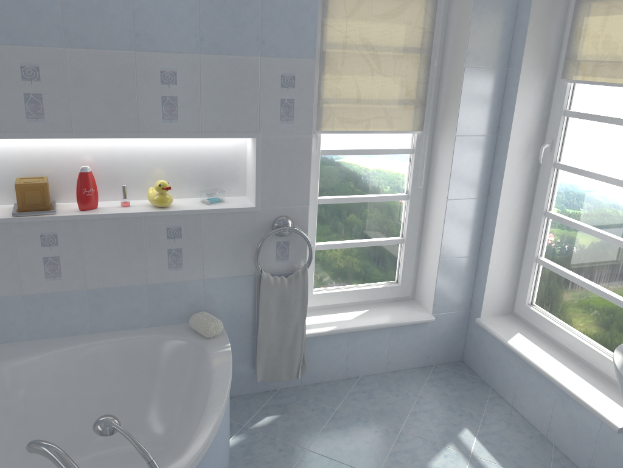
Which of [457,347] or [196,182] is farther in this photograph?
[457,347]

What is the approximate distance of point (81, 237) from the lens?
2285 millimetres

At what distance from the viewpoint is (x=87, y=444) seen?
2.30 metres

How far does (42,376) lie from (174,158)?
108 centimetres

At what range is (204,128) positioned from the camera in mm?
2305

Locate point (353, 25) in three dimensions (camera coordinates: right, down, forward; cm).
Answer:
(20, -98, 254)

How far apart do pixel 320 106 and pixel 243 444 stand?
63.6 inches

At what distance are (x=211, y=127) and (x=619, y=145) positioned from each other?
5.82ft

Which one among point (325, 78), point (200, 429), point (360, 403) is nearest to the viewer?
point (200, 429)

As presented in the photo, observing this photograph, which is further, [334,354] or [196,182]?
[334,354]

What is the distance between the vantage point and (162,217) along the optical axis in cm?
237

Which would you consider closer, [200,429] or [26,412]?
[200,429]

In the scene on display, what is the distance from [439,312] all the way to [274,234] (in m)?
1.13

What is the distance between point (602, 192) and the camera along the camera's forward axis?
2452 mm

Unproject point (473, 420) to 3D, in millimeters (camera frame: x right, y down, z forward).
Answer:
(808, 926, 2689)

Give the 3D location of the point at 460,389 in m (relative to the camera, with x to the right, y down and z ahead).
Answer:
(0.81, 0.84, 2.94)

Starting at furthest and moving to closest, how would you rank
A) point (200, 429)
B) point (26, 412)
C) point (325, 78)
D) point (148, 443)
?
point (325, 78) → point (148, 443) → point (26, 412) → point (200, 429)

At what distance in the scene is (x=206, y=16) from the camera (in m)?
2.17

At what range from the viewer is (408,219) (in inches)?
118

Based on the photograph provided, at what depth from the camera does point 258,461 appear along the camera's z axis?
2349 mm

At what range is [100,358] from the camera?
237 centimetres

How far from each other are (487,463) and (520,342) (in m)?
0.66

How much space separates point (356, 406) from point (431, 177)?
1.27 meters
